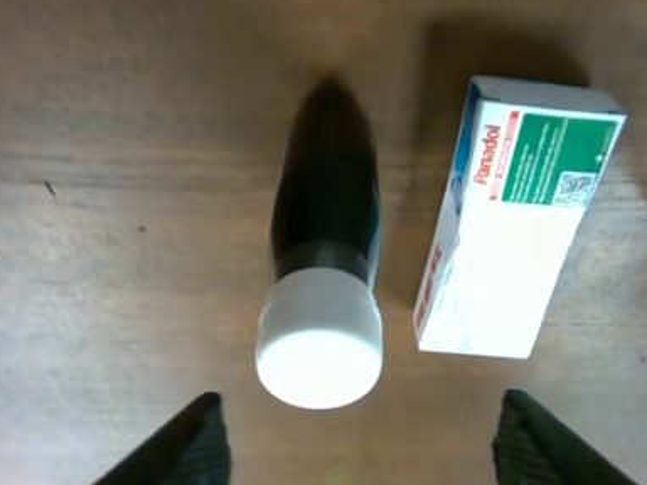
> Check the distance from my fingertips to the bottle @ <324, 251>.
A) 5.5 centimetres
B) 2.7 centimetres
A)
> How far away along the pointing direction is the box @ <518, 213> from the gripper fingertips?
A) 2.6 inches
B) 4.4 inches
B)
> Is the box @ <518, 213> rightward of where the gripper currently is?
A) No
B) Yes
B)
